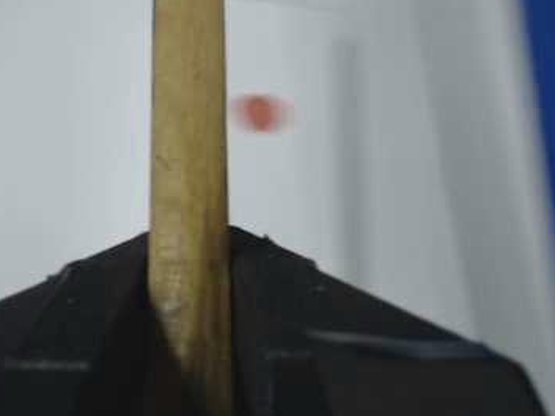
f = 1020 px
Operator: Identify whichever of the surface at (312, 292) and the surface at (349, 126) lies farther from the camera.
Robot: The surface at (349, 126).
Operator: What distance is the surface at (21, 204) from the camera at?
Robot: About 34.0 cm.
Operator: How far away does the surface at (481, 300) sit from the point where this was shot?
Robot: About 36.3 cm.
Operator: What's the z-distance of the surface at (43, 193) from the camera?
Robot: About 34.4 cm.
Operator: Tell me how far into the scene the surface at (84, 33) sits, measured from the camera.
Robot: About 37.3 cm.
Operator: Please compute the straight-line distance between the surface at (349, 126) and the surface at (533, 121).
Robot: About 7.4 cm.
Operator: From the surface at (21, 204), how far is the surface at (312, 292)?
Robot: About 25.3 cm.
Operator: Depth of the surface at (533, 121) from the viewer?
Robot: About 39.9 cm.
